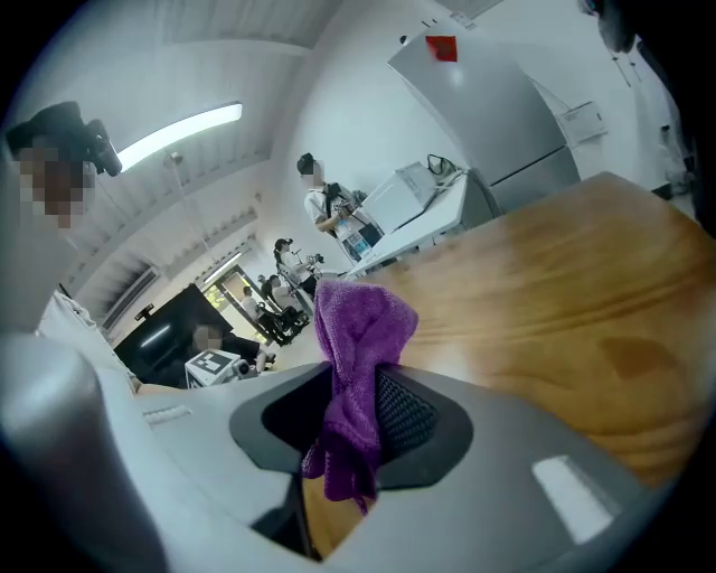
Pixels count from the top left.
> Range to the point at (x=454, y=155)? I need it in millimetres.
1144 millimetres
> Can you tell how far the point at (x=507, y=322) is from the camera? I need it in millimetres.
159 millimetres
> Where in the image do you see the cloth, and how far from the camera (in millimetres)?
(x=358, y=335), 99 millimetres
